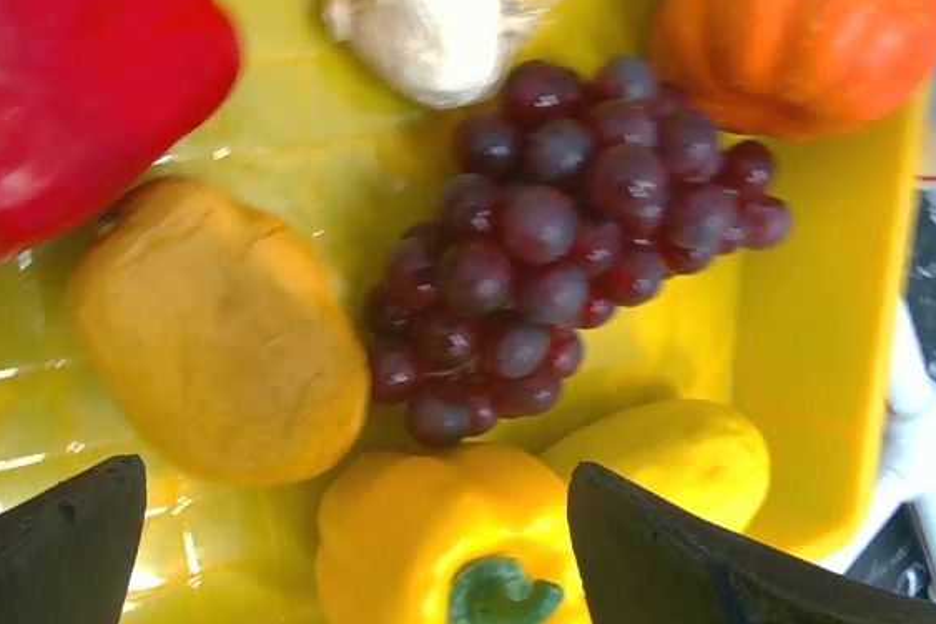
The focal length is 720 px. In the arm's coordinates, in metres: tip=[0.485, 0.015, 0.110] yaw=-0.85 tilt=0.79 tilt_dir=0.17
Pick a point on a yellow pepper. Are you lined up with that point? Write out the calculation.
Yellow pepper: pixel (446, 578)
Spot straight below the gripper: (292, 438)
Offset right in the image ≈ 0.032 m
Offset up in the image ≈ -0.035 m
Image right, in the arm's axes = (cos(yaw), sin(yaw)) = (cos(-0.85), sin(-0.85)) = (0.660, -0.751)
Image up, in the arm's axes = (-sin(yaw), cos(yaw)) = (0.751, 0.660)
Move = offset right × image right + offset up × image up = 0.032 × (0.660, -0.751) + (-0.035) × (0.751, 0.660) = (-0.005, -0.047) m
New position = tip + move = (0.485, 0.015) + (-0.005, -0.047) = (0.480, -0.032) m
Distance to move = √((-0.005)² + (-0.047)²) = 0.047 m
Lined up (within 0.02 m)? 0.047 ≥ 0.02, so no
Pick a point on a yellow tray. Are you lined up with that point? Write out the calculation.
Yellow tray: pixel (818, 320)
Spot straight below the gripper: (292, 438)
Offset right in the image ≈ 0.234 m
Offset up in the image ≈ 0.015 m
Image right, in the arm's axes = (cos(yaw), sin(yaw)) = (cos(-0.85), sin(-0.85)) = (0.660, -0.751)
Image up, in the arm's axes = (-sin(yaw), cos(yaw)) = (0.751, 0.660)
Move = offset right × image right + offset up × image up = 0.234 × (0.660, -0.751) + 0.015 × (0.751, 0.660) = (0.166, -0.166) m
New position = tip + move = (0.485, 0.015) + (0.166, -0.166) = (0.651, -0.151) m
Distance to move = √(0.166² + (-0.166)²) = 0.235 m
Lined up (within 0.02 m)? 0.235 ≥ 0.02, so no
